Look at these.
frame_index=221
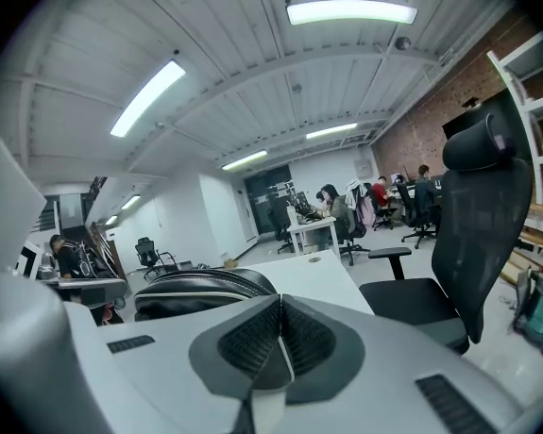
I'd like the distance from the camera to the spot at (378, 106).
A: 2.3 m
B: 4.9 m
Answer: A
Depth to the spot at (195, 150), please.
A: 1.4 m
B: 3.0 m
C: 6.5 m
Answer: B
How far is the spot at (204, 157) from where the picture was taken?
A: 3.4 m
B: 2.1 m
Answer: A
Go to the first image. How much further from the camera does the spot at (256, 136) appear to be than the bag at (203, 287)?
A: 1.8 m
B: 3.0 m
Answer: B
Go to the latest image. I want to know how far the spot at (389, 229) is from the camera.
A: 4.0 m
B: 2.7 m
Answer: B
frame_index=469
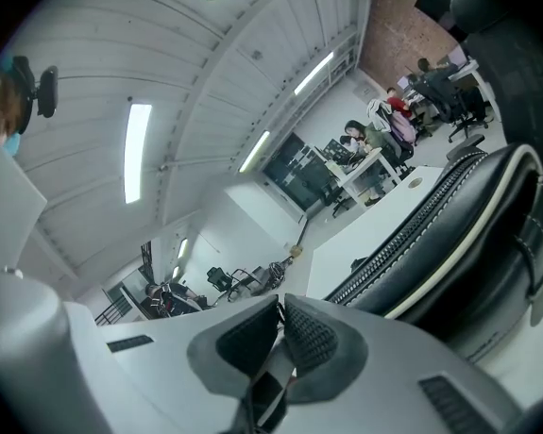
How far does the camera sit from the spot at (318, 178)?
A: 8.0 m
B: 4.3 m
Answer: B
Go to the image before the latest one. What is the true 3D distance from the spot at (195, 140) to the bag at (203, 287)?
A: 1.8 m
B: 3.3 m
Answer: B
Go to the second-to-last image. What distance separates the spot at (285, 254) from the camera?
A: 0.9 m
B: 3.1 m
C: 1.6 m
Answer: B
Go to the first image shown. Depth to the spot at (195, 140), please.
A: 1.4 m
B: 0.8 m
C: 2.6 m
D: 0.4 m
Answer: C
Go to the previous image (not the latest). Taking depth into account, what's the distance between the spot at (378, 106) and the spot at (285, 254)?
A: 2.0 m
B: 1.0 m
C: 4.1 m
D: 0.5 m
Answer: C
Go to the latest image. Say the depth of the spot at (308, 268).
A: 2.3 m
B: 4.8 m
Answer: A
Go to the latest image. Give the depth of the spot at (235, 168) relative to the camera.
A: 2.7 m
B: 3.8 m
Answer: B
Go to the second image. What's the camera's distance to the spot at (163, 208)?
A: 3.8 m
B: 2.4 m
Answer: B
